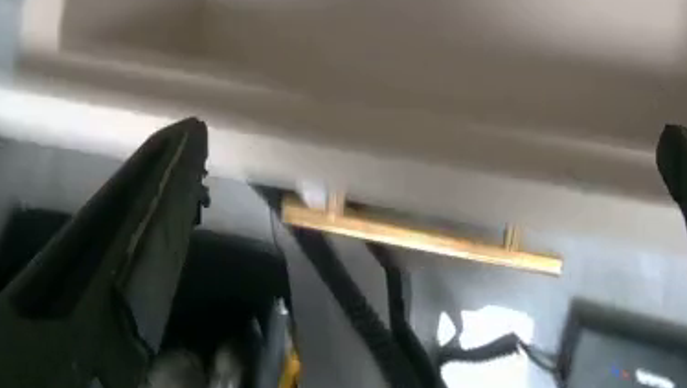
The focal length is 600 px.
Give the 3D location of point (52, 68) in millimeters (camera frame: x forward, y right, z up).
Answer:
(269, -126, 55)

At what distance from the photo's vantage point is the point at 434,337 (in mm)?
796

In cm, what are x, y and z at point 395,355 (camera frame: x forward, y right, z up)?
(55.1, 4.8, -14.5)

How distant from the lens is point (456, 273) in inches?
30.49

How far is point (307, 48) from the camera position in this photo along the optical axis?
0.391 meters

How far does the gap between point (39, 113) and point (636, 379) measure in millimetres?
753

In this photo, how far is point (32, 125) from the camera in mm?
239

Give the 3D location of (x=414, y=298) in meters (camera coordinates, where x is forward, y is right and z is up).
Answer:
(0.789, 0.093, -0.135)

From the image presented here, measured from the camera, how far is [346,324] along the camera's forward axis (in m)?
0.547

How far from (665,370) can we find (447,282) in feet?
0.964

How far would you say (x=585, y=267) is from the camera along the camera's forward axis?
2.443 ft

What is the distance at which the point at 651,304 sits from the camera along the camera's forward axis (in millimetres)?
738

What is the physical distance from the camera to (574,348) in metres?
0.754

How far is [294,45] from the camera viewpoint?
1.292 feet
